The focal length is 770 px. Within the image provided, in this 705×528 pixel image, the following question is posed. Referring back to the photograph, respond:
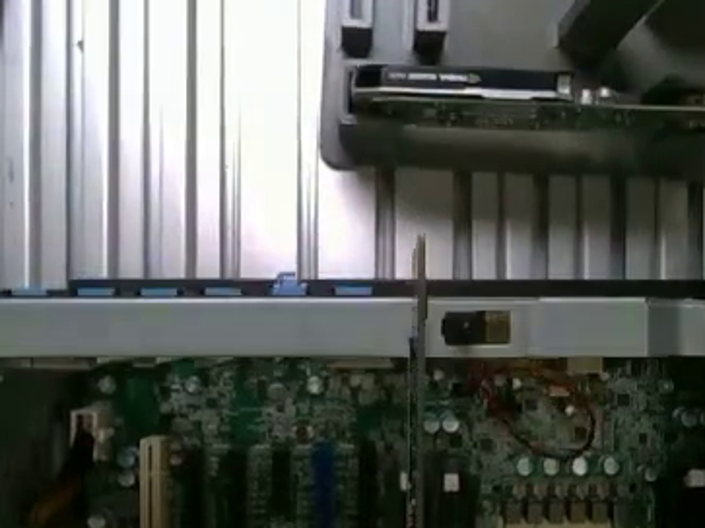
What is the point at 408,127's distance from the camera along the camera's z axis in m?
0.386

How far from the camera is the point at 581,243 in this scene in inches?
15.55

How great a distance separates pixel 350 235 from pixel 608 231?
0.133 meters

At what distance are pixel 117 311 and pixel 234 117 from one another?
0.200 metres

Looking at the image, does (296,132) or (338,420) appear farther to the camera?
(296,132)

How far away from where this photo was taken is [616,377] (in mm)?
370

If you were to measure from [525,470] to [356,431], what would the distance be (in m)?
0.083

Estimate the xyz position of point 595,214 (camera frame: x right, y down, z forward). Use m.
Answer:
(0.125, -0.025, 0.397)

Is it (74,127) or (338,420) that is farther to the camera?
(74,127)

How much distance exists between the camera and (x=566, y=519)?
361 mm

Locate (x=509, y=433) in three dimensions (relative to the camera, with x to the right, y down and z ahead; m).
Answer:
(0.077, 0.083, 0.367)

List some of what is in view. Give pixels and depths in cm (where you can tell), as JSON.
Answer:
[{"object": "ram", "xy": [416, 445]}, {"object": "motherboard", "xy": [261, 521], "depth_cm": 36.3}]

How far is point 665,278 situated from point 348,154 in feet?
0.573

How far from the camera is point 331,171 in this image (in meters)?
0.397

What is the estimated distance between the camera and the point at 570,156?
39.5 centimetres

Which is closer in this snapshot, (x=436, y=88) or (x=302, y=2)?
(x=436, y=88)

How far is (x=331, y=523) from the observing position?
36.1cm

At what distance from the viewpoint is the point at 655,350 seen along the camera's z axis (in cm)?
22.2
